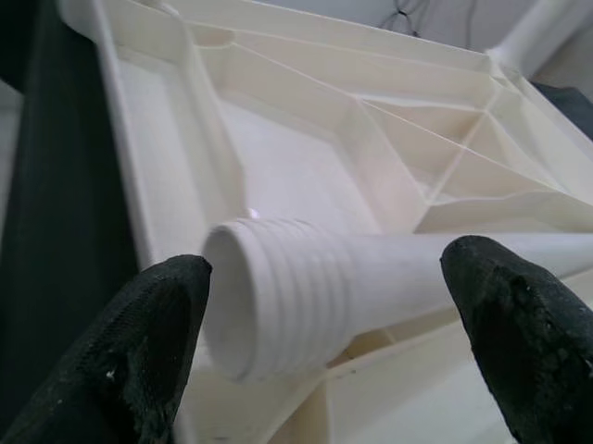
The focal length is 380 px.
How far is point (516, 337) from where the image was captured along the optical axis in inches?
2.77

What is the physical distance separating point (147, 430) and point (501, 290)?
7.4cm

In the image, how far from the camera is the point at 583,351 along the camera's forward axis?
0.186ft

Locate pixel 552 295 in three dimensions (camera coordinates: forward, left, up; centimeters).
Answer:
(6.6, -4.5, -1.4)

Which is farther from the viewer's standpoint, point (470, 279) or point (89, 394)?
point (470, 279)

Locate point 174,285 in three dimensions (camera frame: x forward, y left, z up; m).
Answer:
(0.079, 0.026, -0.014)

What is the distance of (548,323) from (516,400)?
0.019m

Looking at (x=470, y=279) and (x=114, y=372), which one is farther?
(x=470, y=279)

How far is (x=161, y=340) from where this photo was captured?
72 mm

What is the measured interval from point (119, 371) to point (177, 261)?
1.29 inches

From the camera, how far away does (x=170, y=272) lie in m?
0.082

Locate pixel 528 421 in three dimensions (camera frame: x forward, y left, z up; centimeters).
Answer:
(6.8, -4.2, -3.7)

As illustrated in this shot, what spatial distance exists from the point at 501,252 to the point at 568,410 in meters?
0.034

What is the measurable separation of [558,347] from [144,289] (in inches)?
2.92

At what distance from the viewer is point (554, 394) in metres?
0.062

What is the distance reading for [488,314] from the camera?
0.079 metres

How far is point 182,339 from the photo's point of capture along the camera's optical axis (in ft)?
0.270

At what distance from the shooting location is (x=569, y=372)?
2.32 inches

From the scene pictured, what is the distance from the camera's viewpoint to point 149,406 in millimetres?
69

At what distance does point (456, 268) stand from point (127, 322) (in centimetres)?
7.8
